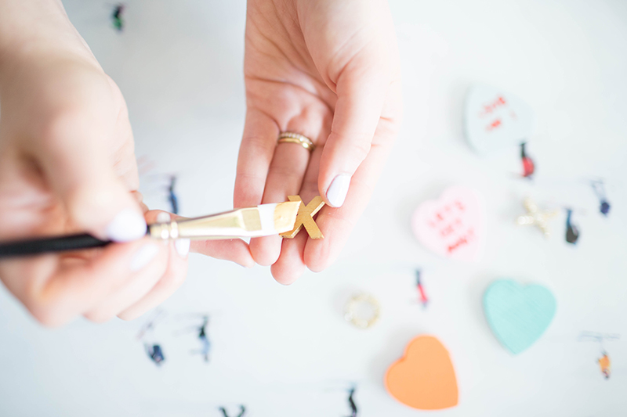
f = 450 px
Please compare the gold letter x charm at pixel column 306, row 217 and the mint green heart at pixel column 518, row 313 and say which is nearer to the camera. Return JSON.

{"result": "gold letter x charm"}

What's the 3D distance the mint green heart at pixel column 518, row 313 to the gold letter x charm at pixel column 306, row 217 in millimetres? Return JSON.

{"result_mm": 151}

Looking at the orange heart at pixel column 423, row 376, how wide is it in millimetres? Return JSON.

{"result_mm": 43}

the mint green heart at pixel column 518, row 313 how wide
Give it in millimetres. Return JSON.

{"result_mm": 43}

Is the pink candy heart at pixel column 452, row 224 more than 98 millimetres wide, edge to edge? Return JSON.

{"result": false}

